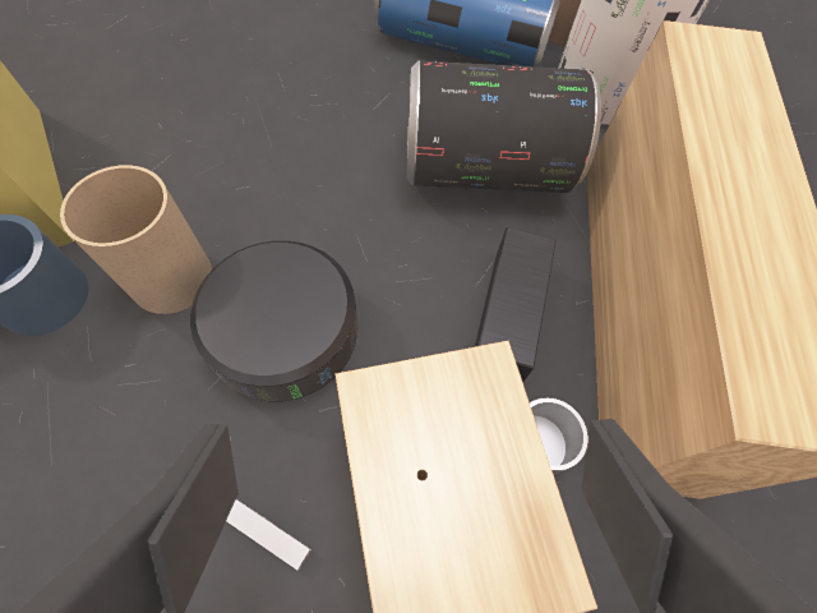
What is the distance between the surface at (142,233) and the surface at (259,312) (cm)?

roughly 6 cm

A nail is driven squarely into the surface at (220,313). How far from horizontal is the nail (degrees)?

roughly 90°

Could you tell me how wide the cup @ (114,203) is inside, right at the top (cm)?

roughly 5 cm

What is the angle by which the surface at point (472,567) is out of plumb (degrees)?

roughly 90°

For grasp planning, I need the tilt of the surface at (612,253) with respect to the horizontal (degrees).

roughly 90°

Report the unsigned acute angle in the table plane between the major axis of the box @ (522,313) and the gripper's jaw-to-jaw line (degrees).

roughly 74°

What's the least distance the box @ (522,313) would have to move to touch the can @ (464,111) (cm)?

roughly 3 cm

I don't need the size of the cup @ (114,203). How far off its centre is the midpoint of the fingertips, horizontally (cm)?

roughly 19 cm

